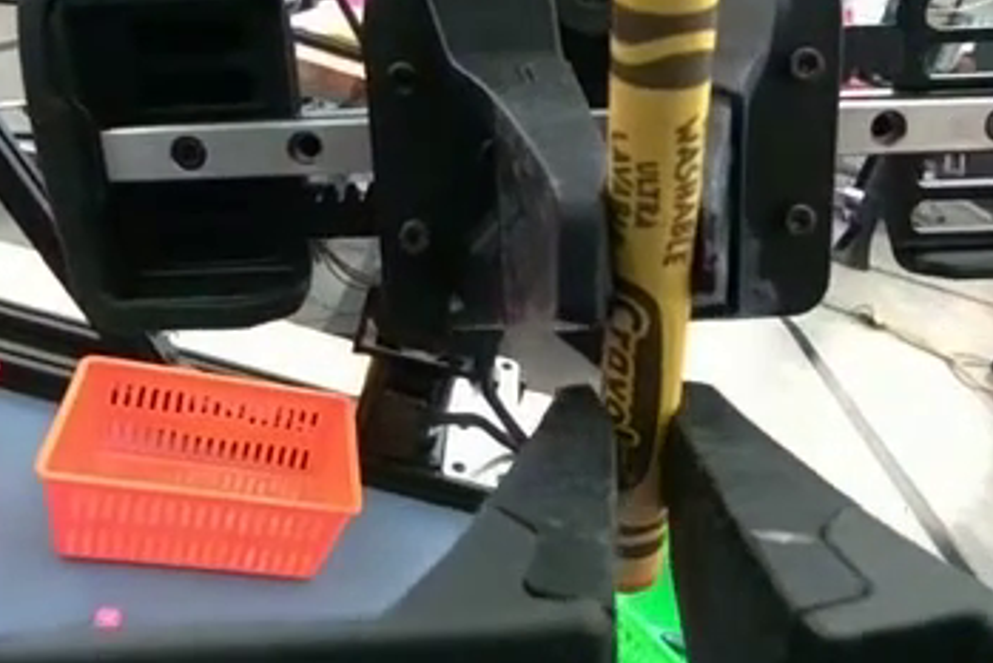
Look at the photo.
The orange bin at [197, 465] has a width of 15.5 cm.
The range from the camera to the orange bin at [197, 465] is 53.8 cm.
